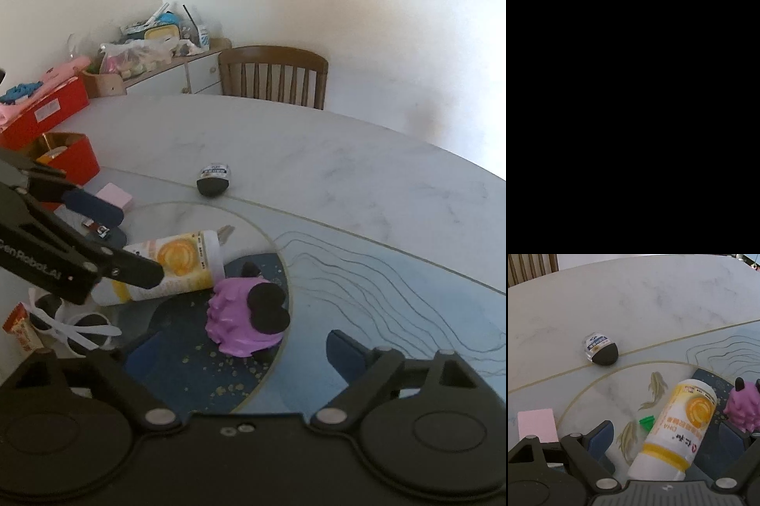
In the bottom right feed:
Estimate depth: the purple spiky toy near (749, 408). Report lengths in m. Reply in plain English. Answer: The purple spiky toy near (749, 408) is at a depth of 0.165 m.
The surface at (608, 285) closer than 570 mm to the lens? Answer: Yes
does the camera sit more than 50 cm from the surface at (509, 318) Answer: No
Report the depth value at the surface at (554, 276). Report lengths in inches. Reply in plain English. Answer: Measured from the camera, the surface at (554, 276) is 15.4 in away.
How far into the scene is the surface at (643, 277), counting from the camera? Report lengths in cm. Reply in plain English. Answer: The distance between the lens and the surface at (643, 277) is 37.1 cm.
